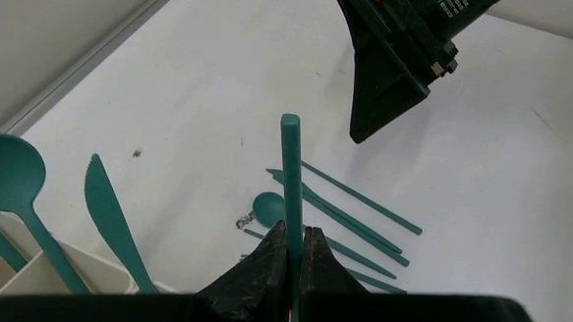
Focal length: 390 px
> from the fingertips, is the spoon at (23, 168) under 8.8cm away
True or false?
False.
